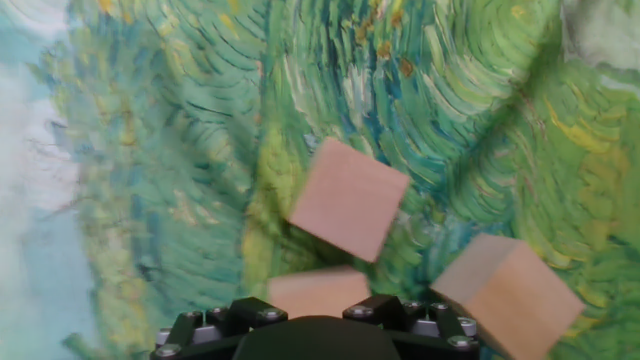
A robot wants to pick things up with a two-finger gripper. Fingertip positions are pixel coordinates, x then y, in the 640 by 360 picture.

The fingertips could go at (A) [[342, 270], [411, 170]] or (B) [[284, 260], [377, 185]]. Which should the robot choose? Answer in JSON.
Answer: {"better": "A", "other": "finger_hits_object"}

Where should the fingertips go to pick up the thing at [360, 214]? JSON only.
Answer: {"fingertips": [[287, 172], [394, 225]]}

